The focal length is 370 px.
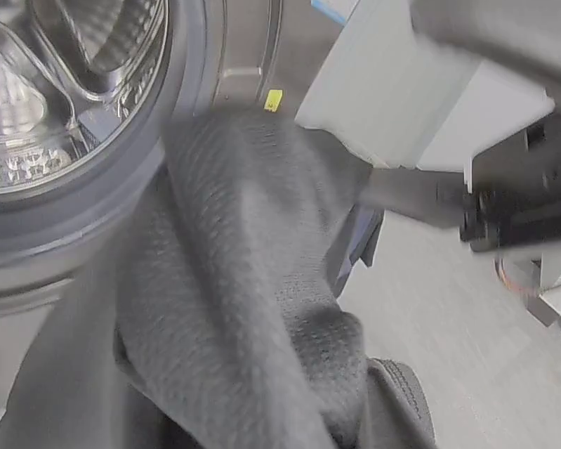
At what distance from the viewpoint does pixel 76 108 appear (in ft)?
1.771

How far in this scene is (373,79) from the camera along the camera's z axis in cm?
147.3

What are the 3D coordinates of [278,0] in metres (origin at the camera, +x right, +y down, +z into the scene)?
(-0.007, -0.202, 0.294)

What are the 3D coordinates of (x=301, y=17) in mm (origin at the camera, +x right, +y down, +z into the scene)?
(17, -201, 321)

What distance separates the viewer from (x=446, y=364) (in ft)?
3.276

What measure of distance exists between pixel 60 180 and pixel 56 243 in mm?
72

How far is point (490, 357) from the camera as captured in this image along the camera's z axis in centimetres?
112.6

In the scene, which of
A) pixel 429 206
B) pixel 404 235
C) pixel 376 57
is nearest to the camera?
pixel 429 206

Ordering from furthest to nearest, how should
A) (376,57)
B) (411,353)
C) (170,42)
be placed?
(376,57), (411,353), (170,42)

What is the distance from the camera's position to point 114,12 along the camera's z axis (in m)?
0.475

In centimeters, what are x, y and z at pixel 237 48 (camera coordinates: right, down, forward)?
(-4.3, -16.1, 31.3)

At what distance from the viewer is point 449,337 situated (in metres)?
1.122

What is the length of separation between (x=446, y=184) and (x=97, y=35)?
55.5cm

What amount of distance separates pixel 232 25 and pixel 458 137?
7.603 ft

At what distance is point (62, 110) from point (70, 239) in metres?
0.311

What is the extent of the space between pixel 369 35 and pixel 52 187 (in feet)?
4.171

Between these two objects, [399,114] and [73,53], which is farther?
[399,114]

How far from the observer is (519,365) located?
1.151m

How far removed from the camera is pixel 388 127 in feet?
6.117

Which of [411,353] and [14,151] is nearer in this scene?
[14,151]

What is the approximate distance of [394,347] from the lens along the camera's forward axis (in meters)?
0.969

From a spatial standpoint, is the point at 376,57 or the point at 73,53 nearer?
the point at 73,53

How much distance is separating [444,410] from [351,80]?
48.06 inches
